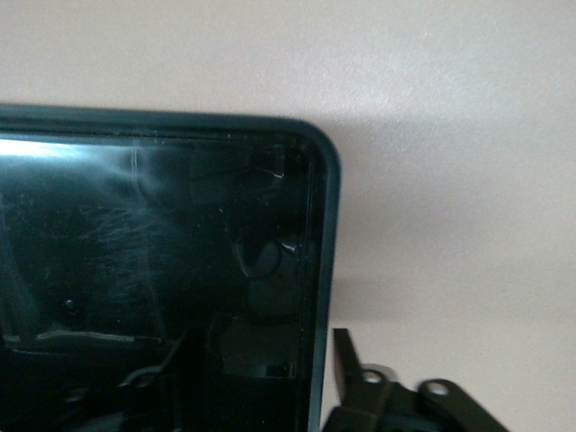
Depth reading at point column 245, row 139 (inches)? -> 6.8 inches.
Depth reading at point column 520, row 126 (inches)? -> 6.8 inches.
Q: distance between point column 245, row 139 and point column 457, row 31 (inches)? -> 4.5 inches.
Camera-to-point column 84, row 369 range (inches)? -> 8.4 inches.
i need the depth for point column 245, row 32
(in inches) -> 6.9 inches.
